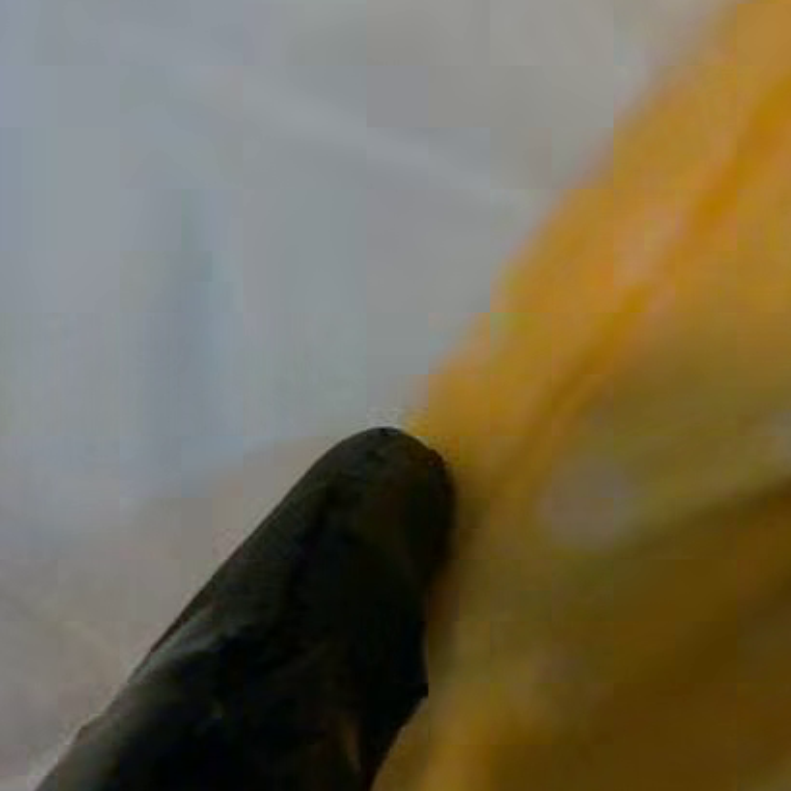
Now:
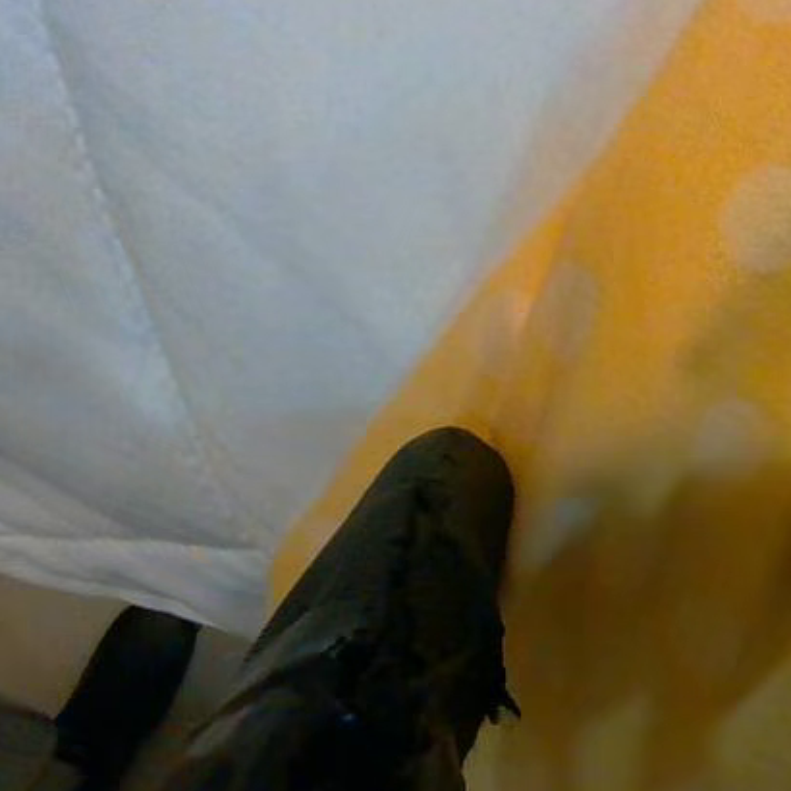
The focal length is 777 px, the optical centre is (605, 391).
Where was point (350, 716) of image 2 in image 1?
on the gripper
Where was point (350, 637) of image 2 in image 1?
on the gripper
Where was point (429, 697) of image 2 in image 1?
on the gripper
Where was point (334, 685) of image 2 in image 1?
on the gripper
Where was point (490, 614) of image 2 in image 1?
on the gripper
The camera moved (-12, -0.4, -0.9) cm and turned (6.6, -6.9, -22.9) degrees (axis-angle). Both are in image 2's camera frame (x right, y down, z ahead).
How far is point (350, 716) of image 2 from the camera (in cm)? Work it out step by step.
Match in image 1: it moves with the camera, so can't triangulate
Estimated depth: about 5.7 cm
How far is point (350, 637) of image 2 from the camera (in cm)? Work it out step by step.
Match in image 1: it moves with the camera, so can't triangulate
Estimated depth: about 6.0 cm
